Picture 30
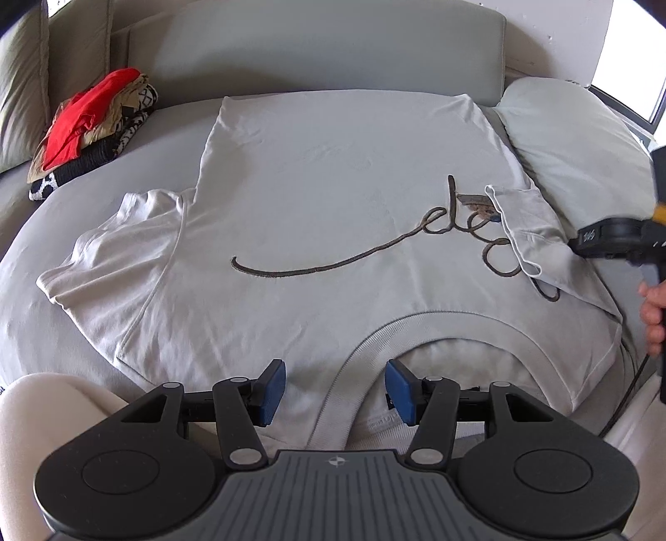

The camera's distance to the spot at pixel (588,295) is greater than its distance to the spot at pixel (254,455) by 5.8 in.
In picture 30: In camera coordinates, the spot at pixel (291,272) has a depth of 8.4 in.
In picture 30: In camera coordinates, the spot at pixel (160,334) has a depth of 6.8 in.
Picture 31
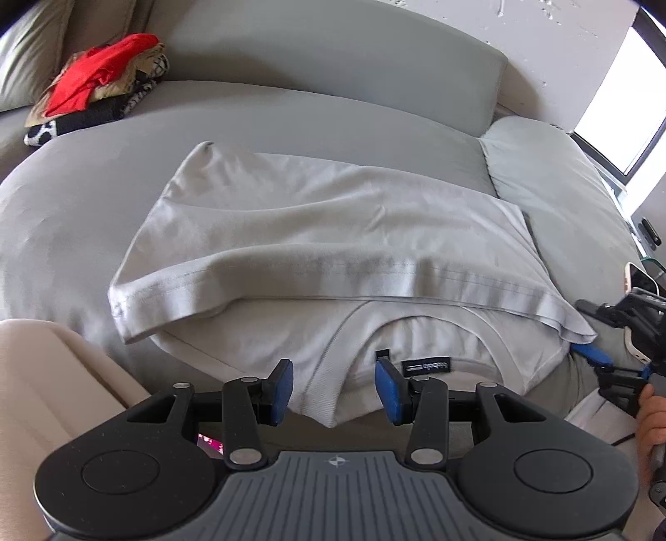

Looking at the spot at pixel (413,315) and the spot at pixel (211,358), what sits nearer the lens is the spot at pixel (211,358).
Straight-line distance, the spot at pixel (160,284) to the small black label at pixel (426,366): 7.1 in.
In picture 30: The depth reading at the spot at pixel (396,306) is 7.7 in.
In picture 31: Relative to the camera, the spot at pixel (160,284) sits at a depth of 6.7 in.
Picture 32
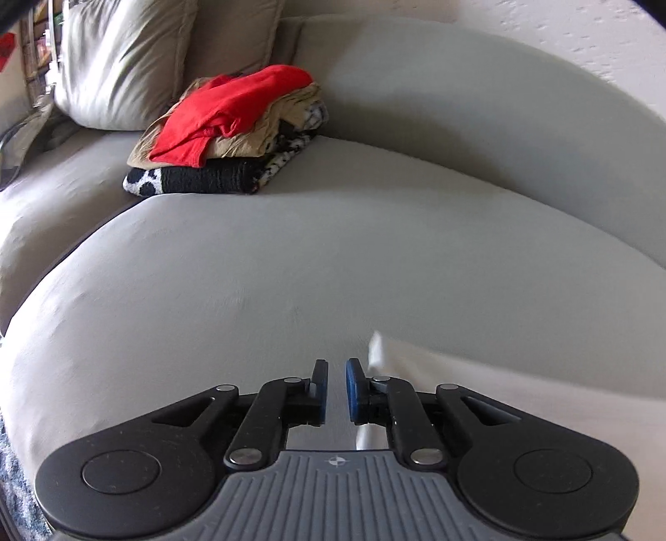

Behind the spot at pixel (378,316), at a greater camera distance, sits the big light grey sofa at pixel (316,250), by 1.9 in.
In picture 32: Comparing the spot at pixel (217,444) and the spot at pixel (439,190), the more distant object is the spot at pixel (439,190).
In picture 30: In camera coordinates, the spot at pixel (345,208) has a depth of 10.6 in.
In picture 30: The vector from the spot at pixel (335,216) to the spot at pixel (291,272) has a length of 2.9 in.
